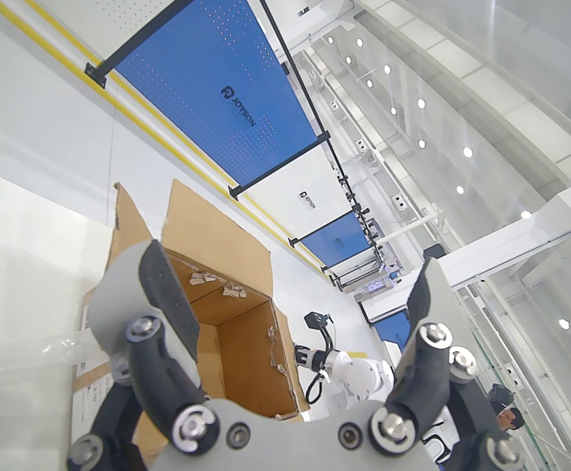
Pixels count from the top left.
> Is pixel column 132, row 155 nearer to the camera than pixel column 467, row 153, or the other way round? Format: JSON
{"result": "pixel column 132, row 155"}
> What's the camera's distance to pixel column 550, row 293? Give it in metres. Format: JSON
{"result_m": 6.72}
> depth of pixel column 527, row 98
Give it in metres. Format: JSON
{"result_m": 6.28}
